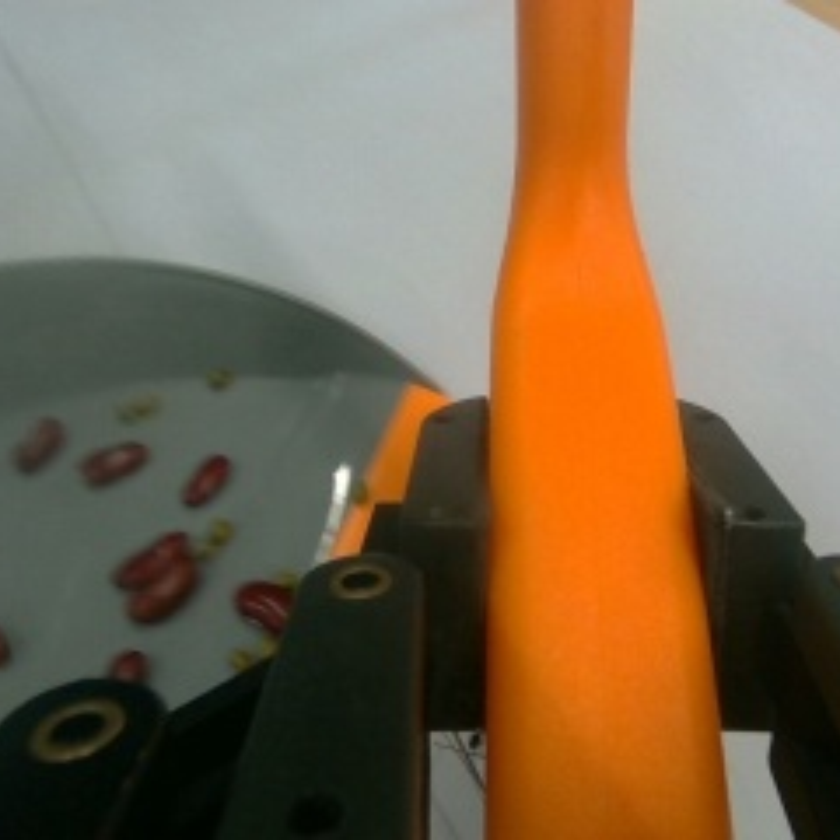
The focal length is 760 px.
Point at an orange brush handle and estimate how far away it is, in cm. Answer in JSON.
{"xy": [582, 526], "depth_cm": 8.2}
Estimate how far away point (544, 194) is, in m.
0.112
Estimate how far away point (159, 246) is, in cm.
24.0
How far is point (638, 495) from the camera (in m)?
0.084
